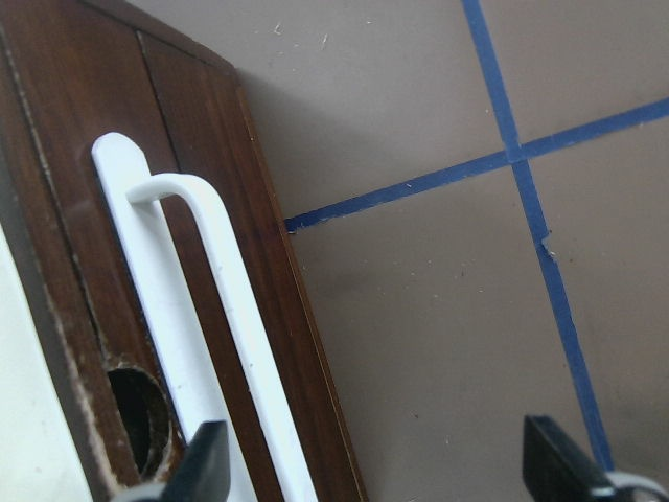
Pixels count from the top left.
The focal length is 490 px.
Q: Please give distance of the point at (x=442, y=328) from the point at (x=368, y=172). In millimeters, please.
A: About 115 millimeters.
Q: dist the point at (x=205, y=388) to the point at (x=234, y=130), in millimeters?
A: About 175 millimeters.
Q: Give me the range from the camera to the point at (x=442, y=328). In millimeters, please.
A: About 322 millimeters.
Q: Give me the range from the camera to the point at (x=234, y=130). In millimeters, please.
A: About 303 millimeters.
